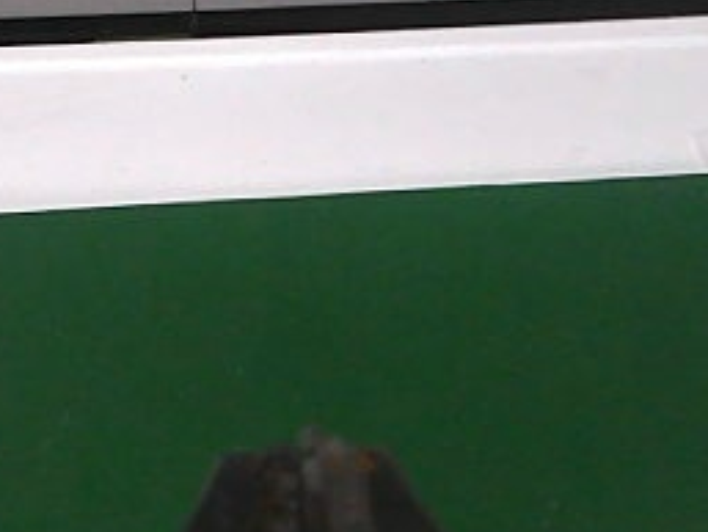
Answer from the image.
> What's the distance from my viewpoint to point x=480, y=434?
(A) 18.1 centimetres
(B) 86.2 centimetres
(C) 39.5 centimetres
C
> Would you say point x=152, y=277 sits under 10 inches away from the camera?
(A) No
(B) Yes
A
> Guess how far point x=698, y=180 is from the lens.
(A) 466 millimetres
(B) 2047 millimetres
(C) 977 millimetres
A
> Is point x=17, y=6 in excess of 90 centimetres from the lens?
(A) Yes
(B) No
B
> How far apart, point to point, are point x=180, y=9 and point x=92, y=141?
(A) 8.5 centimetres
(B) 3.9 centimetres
A
